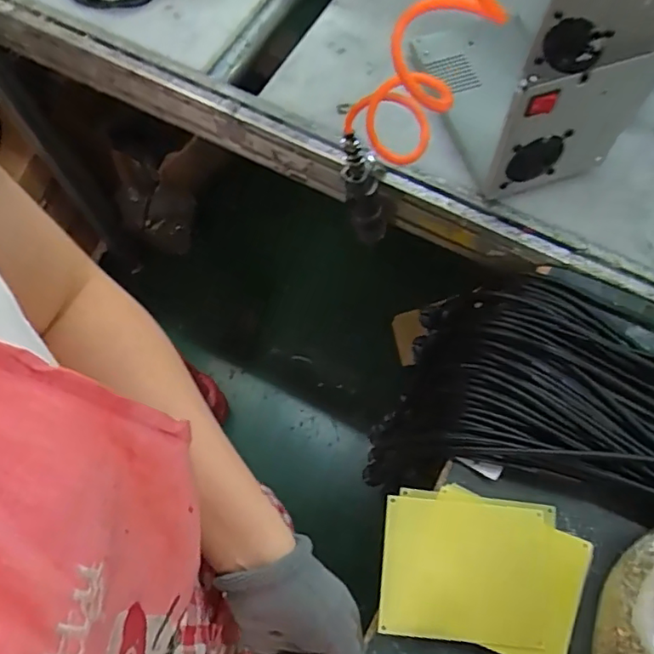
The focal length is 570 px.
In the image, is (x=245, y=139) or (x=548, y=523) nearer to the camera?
(x=548, y=523)

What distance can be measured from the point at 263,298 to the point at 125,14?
0.79 metres

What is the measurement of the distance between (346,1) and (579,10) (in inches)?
13.27

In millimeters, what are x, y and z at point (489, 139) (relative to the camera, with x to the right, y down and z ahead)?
(229, -261, 801)

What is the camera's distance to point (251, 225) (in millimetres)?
1498

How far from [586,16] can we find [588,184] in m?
0.19

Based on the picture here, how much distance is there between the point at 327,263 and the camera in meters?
1.46

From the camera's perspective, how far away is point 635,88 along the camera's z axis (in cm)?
58.8

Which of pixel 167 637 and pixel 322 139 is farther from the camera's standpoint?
pixel 322 139

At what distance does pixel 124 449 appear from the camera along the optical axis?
22.6cm

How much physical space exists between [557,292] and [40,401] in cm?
57.8

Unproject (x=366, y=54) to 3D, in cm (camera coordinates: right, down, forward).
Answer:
(5.5, -37.0, 79.9)

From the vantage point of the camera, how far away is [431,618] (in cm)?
49.8

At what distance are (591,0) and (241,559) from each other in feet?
2.25

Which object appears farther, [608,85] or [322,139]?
[322,139]

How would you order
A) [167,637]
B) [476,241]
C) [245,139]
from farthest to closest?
[245,139] → [476,241] → [167,637]

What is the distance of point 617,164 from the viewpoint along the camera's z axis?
2.297 ft

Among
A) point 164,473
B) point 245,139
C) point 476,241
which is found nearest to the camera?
point 164,473

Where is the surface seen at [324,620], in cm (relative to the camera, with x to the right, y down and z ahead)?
(-0.2, 18.3, 34.2)

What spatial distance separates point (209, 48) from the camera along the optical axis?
0.92 metres

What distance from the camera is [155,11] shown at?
0.86m

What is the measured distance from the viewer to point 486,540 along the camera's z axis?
52.6 centimetres

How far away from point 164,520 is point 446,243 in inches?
23.11
